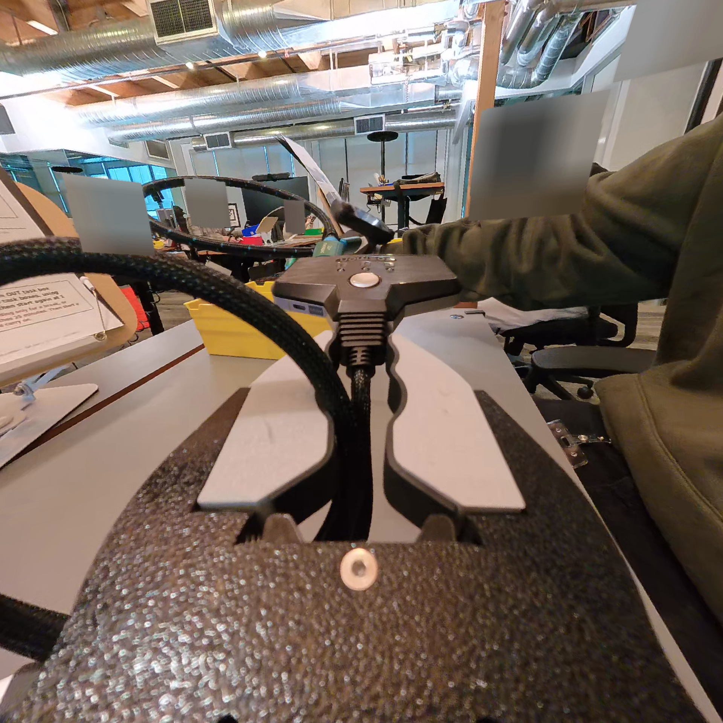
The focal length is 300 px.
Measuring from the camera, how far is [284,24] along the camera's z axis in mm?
2852

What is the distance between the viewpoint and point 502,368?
474mm

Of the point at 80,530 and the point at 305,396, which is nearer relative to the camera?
the point at 305,396

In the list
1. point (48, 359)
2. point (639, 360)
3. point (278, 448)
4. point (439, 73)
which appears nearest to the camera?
point (278, 448)

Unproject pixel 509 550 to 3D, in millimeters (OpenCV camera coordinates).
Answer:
(27, 34, 55)

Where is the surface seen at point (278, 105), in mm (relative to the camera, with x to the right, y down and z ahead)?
(-1332, -4123, 4887)

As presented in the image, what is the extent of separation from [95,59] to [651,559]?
5509 mm

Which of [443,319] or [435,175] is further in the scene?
[435,175]

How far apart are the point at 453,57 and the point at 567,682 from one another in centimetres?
566.4

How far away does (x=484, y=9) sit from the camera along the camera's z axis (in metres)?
3.175

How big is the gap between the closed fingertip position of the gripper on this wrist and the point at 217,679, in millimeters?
118

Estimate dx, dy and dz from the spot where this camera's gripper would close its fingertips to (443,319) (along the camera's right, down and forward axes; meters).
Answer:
(0.194, -0.087, 0.569)

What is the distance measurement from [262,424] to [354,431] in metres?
0.028

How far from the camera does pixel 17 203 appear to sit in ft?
1.247

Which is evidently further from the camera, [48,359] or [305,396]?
[48,359]

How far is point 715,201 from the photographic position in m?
0.290

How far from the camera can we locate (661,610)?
20.5cm

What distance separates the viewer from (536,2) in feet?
8.207

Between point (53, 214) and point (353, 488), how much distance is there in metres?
0.573

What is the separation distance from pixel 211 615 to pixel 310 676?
0.64 inches

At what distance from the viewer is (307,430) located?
0.079 meters

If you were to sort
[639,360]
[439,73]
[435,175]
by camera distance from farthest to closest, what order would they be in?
[439,73], [435,175], [639,360]

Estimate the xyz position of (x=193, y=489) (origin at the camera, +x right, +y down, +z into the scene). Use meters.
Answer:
(-0.036, 0.027, 0.065)

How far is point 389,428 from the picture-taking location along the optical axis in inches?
3.16

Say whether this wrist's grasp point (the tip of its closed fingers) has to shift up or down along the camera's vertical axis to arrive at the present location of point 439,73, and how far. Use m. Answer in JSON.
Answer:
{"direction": "up", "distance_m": 4.109}

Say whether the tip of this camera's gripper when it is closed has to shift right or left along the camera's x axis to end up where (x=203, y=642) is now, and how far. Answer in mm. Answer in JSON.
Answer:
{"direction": "left", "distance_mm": 21}

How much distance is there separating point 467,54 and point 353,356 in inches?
217.08
